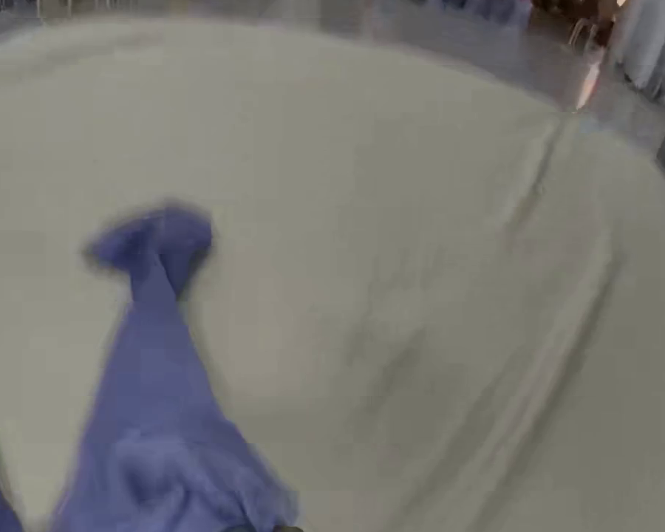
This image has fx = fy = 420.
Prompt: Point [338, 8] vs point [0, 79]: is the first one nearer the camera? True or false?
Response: False.

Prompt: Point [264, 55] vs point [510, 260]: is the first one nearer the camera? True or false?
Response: False.

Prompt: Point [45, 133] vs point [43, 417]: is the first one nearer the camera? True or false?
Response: False.

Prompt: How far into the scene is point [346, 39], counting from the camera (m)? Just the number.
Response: 0.951

